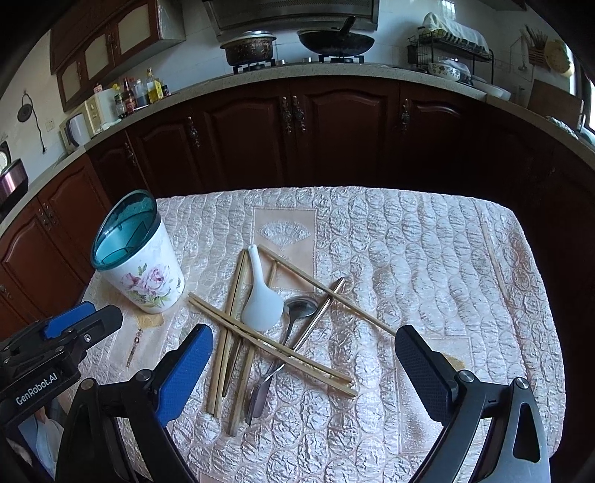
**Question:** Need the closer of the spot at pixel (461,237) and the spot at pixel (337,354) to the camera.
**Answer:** It looks like the spot at pixel (337,354) is nearer.

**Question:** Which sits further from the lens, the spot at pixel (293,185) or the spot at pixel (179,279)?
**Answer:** The spot at pixel (293,185) is deeper.

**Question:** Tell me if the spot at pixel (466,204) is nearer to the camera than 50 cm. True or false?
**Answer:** True.

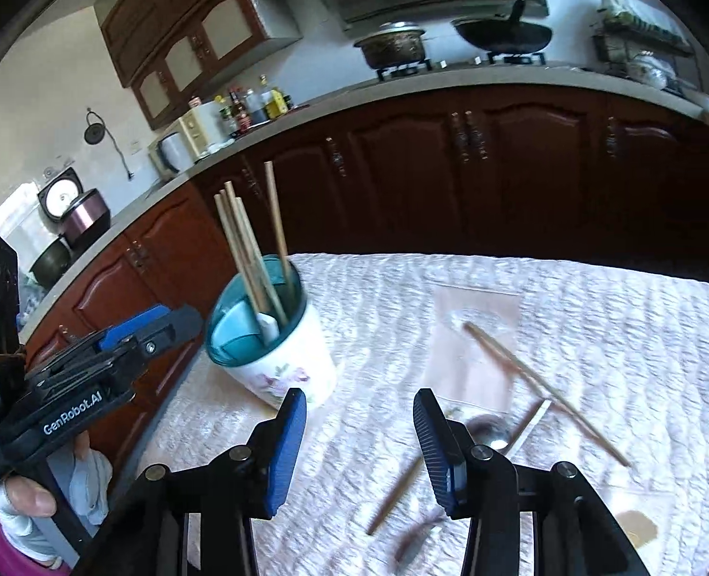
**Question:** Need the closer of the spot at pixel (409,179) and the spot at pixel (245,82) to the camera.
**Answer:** It looks like the spot at pixel (409,179) is nearer.

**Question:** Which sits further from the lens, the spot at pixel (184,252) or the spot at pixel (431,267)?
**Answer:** The spot at pixel (184,252) is deeper.

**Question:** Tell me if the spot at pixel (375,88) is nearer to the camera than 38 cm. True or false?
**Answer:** False.

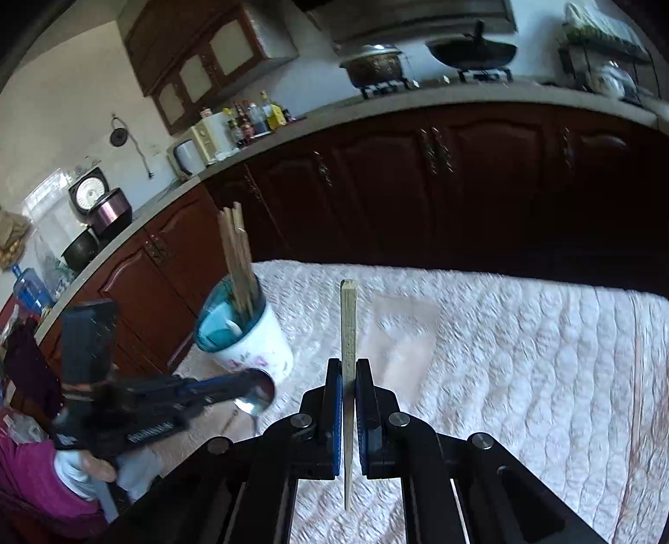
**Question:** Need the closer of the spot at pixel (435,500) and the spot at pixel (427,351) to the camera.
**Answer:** It looks like the spot at pixel (435,500) is nearer.

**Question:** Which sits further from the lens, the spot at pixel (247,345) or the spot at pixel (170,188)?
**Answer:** The spot at pixel (170,188) is deeper.

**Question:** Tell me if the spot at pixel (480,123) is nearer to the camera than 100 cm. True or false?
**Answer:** True.

